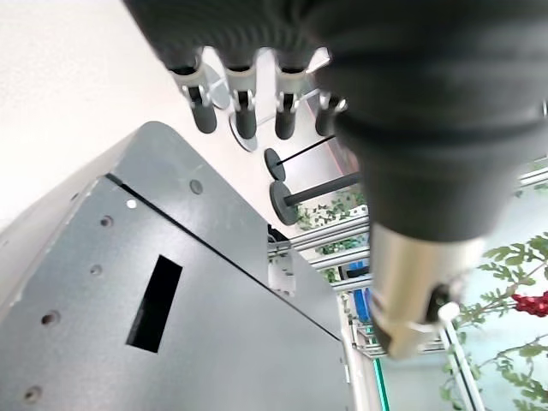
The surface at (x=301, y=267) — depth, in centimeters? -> 61.9
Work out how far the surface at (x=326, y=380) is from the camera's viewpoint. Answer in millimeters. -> 537
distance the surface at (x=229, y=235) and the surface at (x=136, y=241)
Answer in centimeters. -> 15.8
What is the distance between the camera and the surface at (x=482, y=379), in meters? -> 0.949
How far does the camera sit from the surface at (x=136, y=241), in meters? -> 0.284
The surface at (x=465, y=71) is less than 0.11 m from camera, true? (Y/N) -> Y
